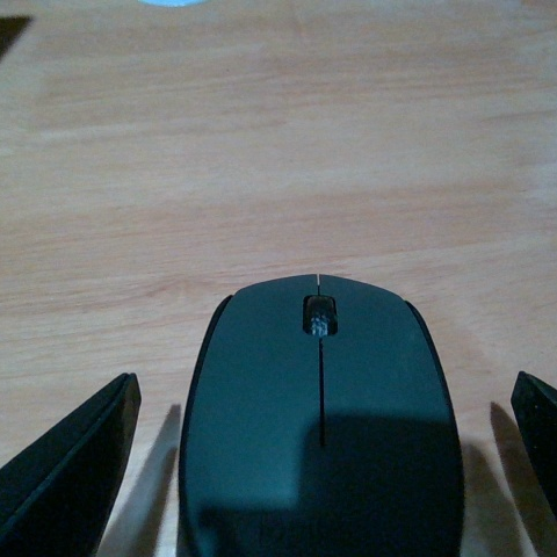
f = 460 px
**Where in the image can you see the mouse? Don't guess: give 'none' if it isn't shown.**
(x=319, y=425)

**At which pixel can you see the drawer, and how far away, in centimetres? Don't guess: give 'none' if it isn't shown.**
none

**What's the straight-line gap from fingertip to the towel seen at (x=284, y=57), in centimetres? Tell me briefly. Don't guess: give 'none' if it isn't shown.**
none

